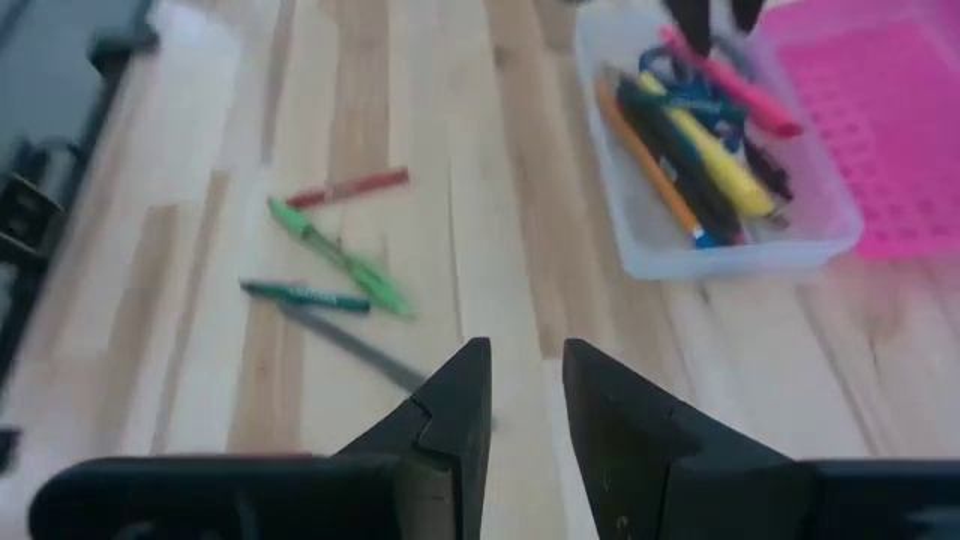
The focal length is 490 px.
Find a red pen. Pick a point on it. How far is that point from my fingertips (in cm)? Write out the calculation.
Where the fingertips would meet: pixel (529, 358), depth ≈ 10.9 cm
Red pen: pixel (357, 186), depth ≈ 34.6 cm
Ahead = object depth − fingertip depth = 34.6 − 10.9 = 23.7 cm
Right of the fingertips ≈ -9.9 cm
Down from the fingertips ≈ -8.1 cm
Straight-line distance = √(ahead² + right² + down²) = √(23.7² + (-9.9)² + (-8.1)²) = 26.9 cm
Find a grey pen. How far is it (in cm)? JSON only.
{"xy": [398, 372], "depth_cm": 27.9}
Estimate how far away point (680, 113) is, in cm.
33.0
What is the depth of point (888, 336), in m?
0.27
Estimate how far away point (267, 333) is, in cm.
29.6
